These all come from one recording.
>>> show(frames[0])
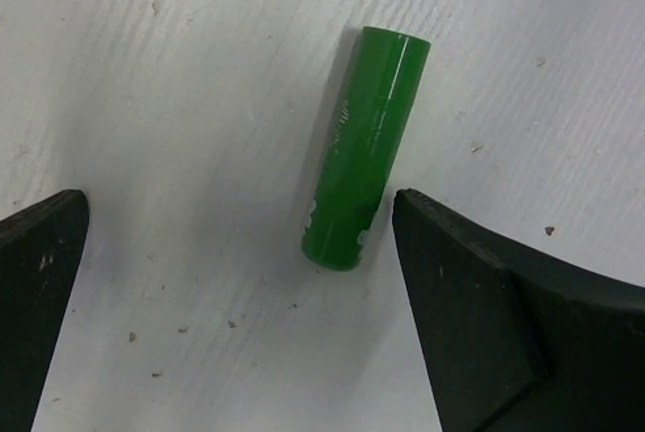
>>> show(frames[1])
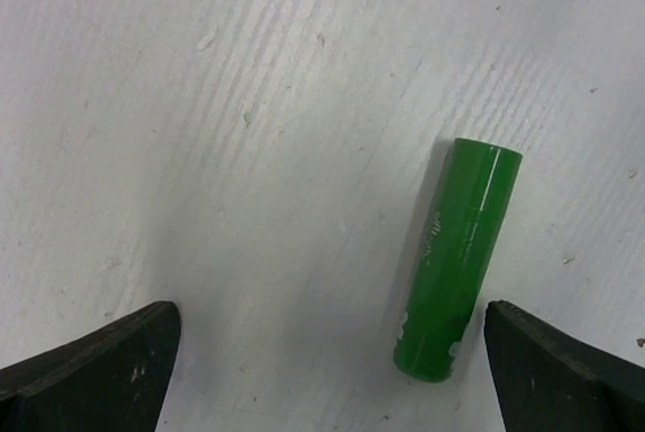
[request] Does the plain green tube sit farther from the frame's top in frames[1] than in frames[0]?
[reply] yes
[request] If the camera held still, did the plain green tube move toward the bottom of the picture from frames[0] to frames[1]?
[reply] yes
